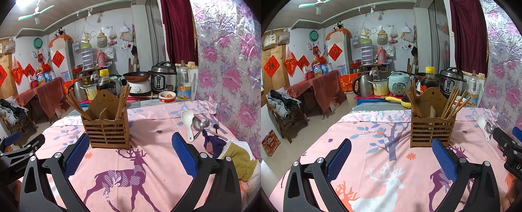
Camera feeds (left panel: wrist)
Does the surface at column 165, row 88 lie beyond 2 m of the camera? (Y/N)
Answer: N
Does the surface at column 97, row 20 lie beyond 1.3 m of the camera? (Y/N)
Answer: Y
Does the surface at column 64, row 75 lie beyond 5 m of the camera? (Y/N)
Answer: N
